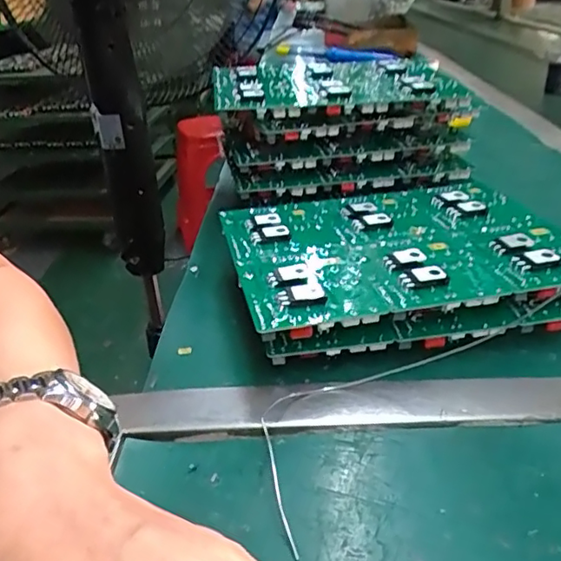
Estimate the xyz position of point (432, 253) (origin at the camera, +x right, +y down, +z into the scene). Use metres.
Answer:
(0.098, -0.018, 0.367)

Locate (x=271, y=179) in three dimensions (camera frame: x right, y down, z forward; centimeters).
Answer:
(-0.8, -8.9, 50.3)

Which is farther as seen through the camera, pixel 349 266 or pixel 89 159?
pixel 89 159

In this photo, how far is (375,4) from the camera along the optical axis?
1.67 m

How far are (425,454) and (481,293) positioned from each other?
0.326 ft

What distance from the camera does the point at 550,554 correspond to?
0.759 feet

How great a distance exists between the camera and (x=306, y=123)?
47.4 centimetres

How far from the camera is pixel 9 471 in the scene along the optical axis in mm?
173

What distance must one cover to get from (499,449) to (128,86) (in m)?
0.68

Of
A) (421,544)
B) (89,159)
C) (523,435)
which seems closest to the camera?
(421,544)

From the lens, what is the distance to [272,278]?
1.112ft

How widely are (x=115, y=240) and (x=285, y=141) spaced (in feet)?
6.53

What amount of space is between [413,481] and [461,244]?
0.17 m

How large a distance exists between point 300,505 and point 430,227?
21.6 cm

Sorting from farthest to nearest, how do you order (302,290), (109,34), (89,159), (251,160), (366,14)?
(89,159), (366,14), (109,34), (251,160), (302,290)

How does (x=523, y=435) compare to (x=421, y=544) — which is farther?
(x=523, y=435)

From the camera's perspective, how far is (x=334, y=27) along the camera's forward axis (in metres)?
1.52

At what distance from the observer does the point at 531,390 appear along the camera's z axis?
307 millimetres

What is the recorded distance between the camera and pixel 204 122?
2.29 metres

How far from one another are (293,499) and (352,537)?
3.2 centimetres

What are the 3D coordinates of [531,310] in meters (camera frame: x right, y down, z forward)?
(0.144, 0.017, 0.329)

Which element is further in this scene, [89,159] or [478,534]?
[89,159]

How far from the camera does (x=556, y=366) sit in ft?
1.11
